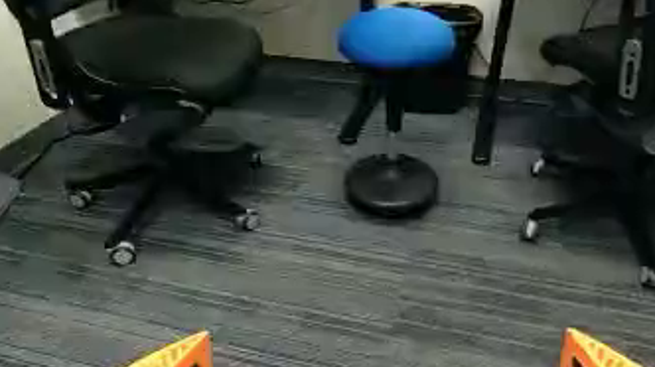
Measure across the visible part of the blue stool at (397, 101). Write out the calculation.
Physical span ≈ 60.2 cm
Opposite edges: (397, 8), (397, 218)
Span in pixels = 218 − 8 = 210 px
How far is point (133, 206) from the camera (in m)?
1.469
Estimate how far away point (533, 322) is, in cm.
123.6
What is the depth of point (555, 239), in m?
1.483
